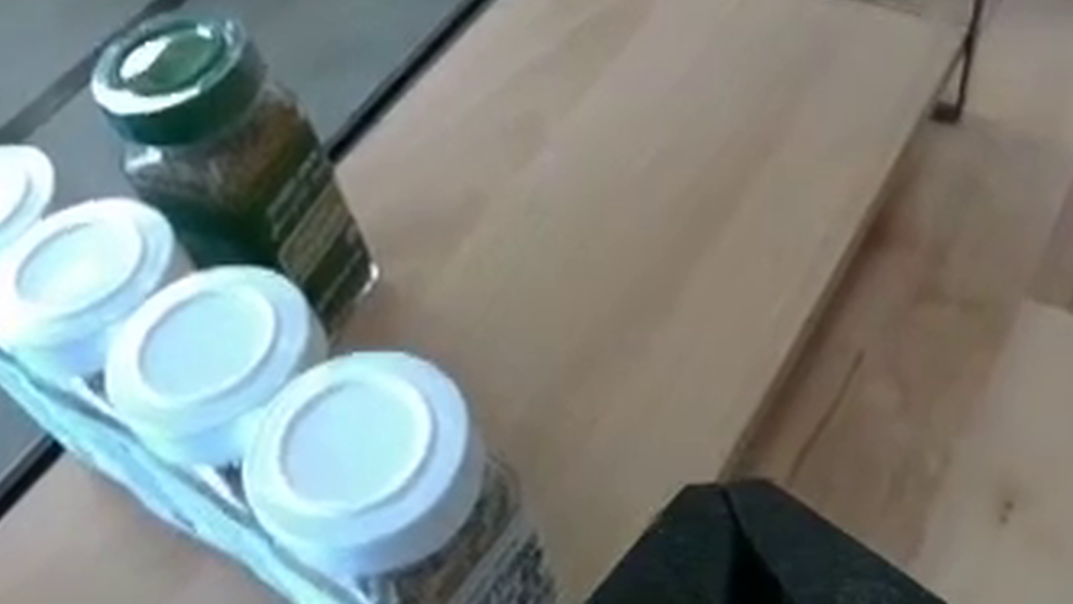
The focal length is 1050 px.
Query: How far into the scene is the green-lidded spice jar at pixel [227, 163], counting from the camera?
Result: around 11.5 in
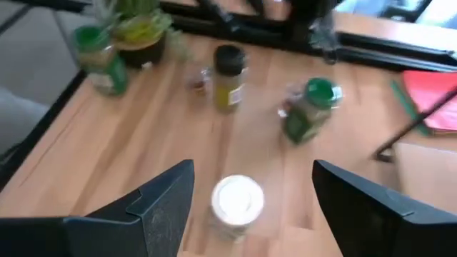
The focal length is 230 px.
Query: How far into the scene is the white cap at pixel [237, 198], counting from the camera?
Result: around 8.0 in
